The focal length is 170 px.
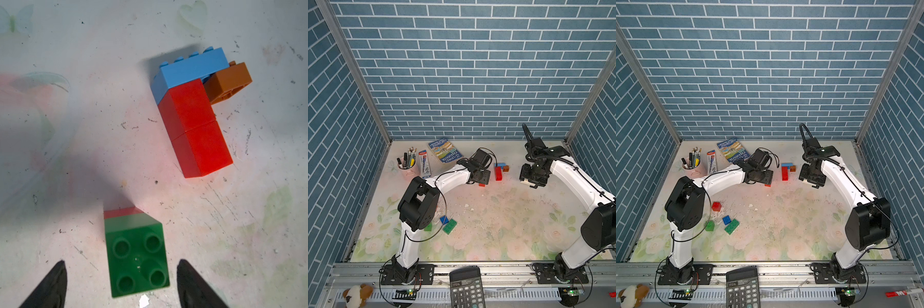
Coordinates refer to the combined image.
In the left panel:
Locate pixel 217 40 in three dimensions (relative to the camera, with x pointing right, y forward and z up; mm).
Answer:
(68, 219, 118)

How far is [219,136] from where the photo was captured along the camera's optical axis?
164mm

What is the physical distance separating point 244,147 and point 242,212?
65 millimetres

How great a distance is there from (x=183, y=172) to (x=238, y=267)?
105 mm

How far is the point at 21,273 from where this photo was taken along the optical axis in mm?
127

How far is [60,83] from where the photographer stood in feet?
0.527

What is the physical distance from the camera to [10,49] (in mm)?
151

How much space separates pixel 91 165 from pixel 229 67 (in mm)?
152

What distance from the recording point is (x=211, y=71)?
0.171 metres

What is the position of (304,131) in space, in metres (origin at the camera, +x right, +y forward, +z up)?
(0.165, 0.234, 0.022)

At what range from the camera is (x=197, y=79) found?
16.6 cm

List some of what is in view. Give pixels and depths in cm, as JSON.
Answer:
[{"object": "brown brick", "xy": [228, 81], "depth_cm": 17.5}]

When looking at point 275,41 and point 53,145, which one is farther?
point 275,41

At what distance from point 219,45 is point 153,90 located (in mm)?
99

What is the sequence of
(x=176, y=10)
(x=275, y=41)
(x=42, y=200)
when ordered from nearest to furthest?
1. (x=42, y=200)
2. (x=176, y=10)
3. (x=275, y=41)

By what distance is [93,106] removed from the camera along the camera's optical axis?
0.167m

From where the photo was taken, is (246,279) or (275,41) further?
(275,41)

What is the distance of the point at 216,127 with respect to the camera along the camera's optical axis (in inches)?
6.47
